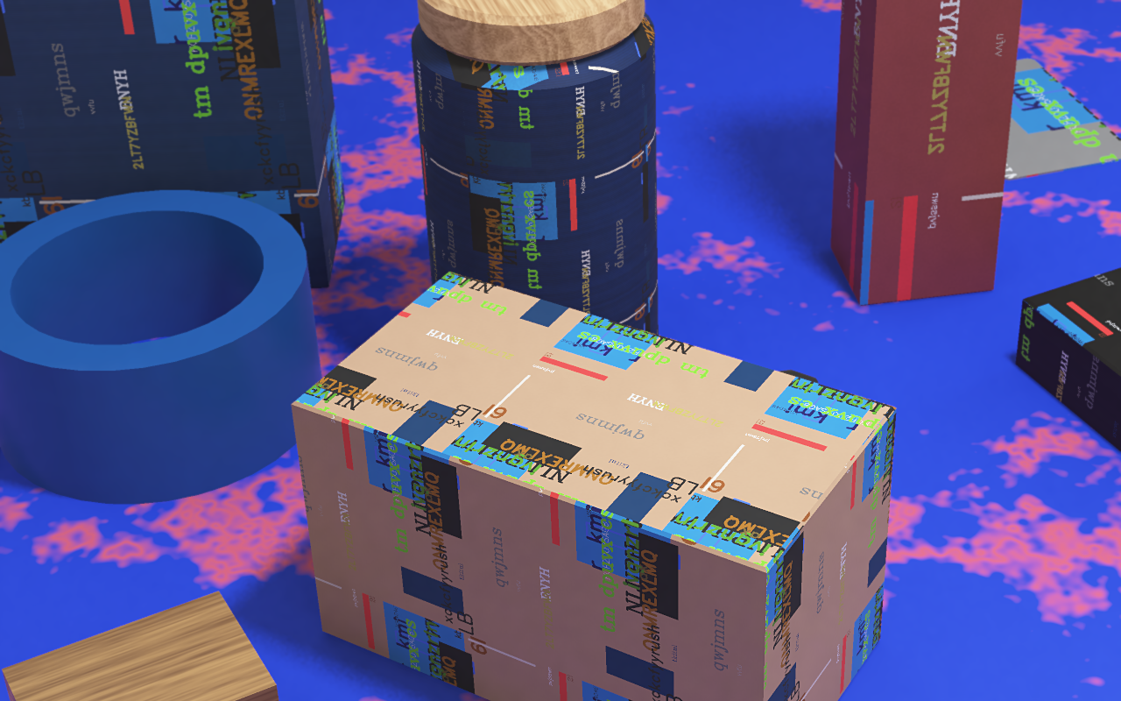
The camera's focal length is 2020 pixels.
> Work out how far the point at (609, 497) is from the camera's viewpoint. Answer in millimetres. No need to be exact.
roughly 466mm
> Could you figure out which of the box at pixel (592, 508) and the point at (390, 38) is farther away?
the point at (390, 38)
> Tell me: the point at (712, 415) or the point at (292, 456), which is nearer the camera?
the point at (712, 415)
> How far into the scene is the point at (362, 284), counting from the camera (millimetres)? No need to be exact.
roughly 691mm
> what depth is the point at (1091, 336) at
Answer in millimetres. No need to be exact.
roughly 603mm
> What is the direct line distance between the point at (712, 415) and the box at pixel (592, 508) (millimetres)? No need to be exact.
roughly 45mm
> The point at (431, 449) — depth (millimetres)? No need to be exact.
roughly 484mm
